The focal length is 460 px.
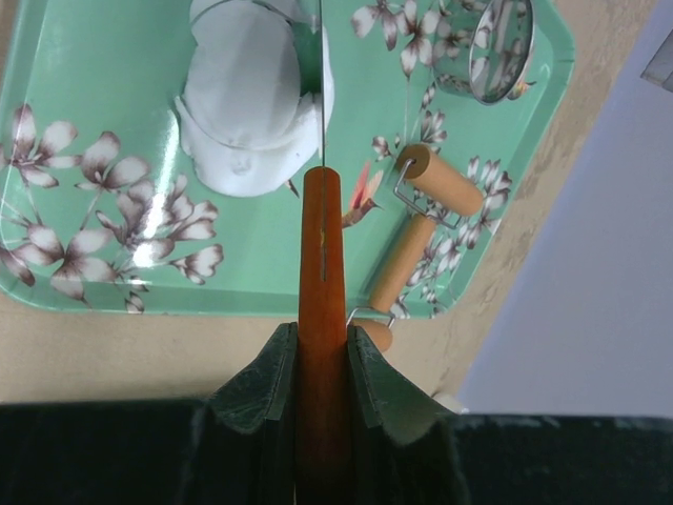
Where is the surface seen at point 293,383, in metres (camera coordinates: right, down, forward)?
(-0.010, 0.029, 0.102)

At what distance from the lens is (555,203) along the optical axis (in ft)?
2.024

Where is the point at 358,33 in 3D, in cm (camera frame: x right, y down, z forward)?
(1.3, -13.7, 28.5)

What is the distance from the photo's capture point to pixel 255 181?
27.2 cm

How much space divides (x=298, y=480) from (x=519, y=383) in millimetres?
649

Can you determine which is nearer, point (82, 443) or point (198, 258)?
point (82, 443)

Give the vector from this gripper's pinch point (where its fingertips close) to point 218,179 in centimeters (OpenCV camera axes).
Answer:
(-6.4, -7.0, 11.2)

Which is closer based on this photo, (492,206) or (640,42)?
(492,206)

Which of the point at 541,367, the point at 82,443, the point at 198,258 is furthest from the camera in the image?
the point at 541,367

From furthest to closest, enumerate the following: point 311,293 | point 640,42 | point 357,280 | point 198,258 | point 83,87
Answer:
point 640,42, point 357,280, point 198,258, point 83,87, point 311,293

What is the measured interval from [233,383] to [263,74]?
20.4 cm

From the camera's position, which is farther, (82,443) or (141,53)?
(141,53)

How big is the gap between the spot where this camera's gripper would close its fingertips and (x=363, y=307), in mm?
268

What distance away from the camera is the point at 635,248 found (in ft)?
1.898

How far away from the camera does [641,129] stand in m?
0.586

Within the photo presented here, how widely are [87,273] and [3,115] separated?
0.088 m

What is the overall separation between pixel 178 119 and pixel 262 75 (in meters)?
0.052

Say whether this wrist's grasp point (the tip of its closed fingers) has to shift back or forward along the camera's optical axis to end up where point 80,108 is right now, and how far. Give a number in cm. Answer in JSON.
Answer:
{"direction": "forward", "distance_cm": 6.0}

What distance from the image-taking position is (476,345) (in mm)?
664

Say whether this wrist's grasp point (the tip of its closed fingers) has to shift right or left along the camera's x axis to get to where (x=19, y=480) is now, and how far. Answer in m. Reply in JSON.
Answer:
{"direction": "left", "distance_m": 0.018}

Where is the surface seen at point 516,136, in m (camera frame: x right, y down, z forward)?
(0.182, -0.117, 0.463)

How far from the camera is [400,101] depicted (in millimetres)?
336

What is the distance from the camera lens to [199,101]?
23.6 centimetres

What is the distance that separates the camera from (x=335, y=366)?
114mm

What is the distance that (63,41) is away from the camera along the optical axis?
19.3cm

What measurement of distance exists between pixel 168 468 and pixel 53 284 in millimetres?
241

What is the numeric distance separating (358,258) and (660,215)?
0.424 m
